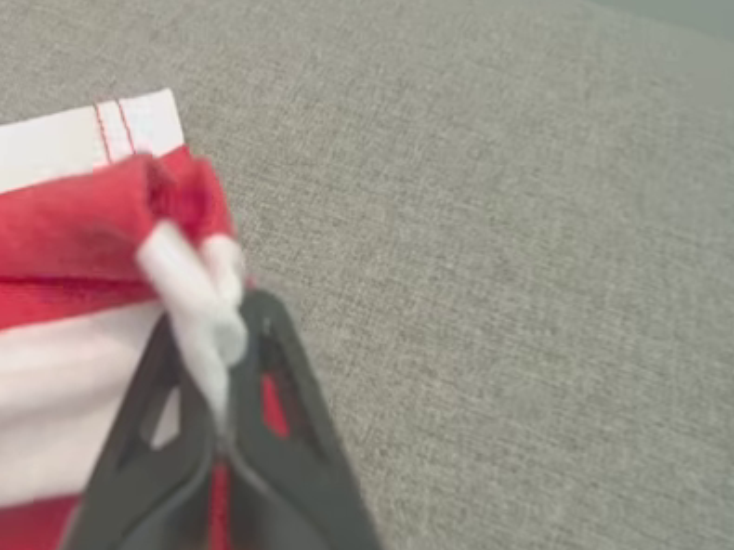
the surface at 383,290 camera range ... 0.183 meters.
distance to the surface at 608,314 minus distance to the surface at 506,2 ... -0.066 meters.
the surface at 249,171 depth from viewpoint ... 0.198 meters.
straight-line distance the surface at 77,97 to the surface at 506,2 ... 0.119 meters.
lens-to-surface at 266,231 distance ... 0.188 meters.
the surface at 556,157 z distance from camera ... 0.214 meters.
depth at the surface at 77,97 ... 0.206 meters.
